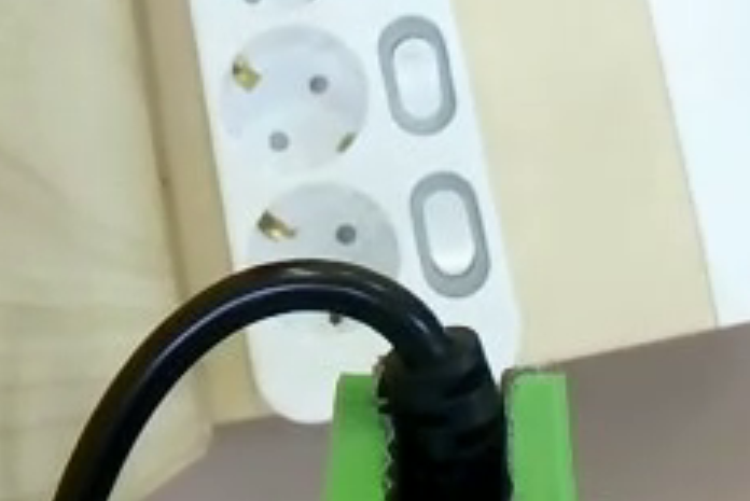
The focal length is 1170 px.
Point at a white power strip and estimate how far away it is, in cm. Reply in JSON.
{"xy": [321, 11], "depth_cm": 30.1}
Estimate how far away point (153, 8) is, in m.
0.326
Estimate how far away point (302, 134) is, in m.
0.297
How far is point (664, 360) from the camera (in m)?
0.373
